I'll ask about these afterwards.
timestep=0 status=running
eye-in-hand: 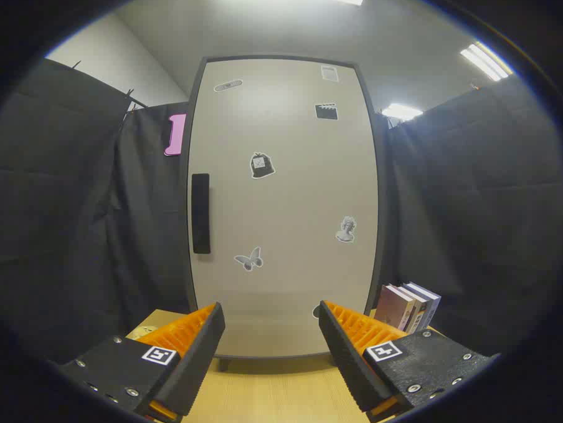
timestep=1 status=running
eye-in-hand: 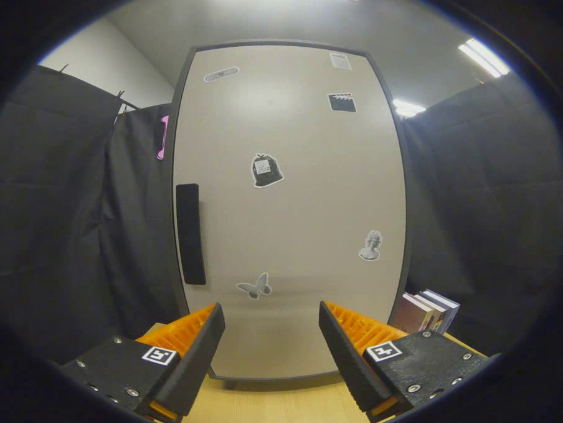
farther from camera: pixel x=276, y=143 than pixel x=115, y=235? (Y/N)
N
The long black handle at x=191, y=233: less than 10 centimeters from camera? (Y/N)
N
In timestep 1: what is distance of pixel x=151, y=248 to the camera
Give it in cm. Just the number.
86.8
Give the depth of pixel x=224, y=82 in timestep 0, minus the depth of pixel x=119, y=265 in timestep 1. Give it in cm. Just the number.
-47.5
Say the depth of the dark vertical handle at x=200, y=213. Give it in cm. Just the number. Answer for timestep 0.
30.9
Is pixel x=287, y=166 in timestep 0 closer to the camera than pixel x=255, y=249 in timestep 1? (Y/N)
N
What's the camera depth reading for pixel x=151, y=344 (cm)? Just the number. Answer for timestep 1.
6.6
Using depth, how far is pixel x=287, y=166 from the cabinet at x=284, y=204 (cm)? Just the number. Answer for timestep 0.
7.5
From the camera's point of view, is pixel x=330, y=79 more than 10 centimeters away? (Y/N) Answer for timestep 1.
Y
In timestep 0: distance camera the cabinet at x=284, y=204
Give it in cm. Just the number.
34.3
